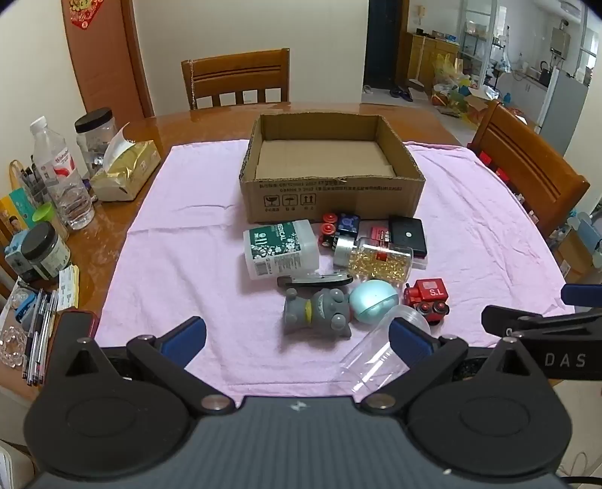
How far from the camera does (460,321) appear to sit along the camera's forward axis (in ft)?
0.965

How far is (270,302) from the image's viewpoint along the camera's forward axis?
31.6cm

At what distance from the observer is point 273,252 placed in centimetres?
30.9

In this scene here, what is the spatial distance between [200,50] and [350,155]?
197.7cm

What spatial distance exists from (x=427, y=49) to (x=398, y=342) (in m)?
4.121

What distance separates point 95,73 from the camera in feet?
3.858

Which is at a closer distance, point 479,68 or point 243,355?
point 243,355

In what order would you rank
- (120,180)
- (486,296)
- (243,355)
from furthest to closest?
1. (120,180)
2. (486,296)
3. (243,355)

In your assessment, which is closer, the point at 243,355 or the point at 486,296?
the point at 243,355

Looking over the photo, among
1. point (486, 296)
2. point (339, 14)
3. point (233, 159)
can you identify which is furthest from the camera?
point (339, 14)

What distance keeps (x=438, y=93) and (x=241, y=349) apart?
3.965m

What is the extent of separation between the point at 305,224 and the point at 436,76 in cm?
397.2

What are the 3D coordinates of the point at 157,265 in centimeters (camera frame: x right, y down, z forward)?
(-19.6, 2.7, 34.7)

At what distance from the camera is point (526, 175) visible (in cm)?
49.8

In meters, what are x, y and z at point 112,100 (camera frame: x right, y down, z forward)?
(-1.313, -1.025, 1.439)

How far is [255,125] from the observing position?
1.532 feet

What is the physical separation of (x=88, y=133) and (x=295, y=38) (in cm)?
187.7

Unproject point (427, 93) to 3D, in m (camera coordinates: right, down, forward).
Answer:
(1.740, -2.090, 3.182)

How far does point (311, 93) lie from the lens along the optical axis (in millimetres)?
2058

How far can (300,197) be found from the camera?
36.8cm

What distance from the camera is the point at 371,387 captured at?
24.5 cm

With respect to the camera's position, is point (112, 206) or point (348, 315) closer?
point (348, 315)

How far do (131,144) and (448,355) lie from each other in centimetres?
61.0
